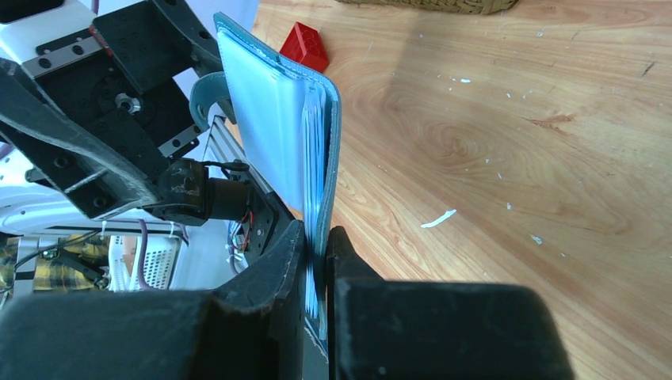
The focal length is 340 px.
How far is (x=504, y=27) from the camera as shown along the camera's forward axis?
0.234 meters

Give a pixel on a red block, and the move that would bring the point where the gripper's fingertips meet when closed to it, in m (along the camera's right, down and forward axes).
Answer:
(305, 46), offset (-0.026, -0.184, 0.247)

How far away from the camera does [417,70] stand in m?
0.295

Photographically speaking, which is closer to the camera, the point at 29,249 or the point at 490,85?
the point at 490,85

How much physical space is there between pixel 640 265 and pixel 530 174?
70 mm

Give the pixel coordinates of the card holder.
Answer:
(262, 119)

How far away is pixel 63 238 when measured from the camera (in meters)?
0.697

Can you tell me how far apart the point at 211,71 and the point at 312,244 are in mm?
172

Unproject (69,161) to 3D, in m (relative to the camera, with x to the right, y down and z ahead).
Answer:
(-0.153, -0.015, 0.195)

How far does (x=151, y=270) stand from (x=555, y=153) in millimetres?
905

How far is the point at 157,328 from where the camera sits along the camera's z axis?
0.032m

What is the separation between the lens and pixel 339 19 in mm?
405

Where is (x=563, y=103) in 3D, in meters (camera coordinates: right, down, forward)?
(0.136, -0.050, 0.199)

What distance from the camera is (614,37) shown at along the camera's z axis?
182 mm

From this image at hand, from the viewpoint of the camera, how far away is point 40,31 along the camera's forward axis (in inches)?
8.07

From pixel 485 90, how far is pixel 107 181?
0.249 metres

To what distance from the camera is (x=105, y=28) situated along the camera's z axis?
0.703ft

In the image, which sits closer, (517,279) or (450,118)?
(517,279)
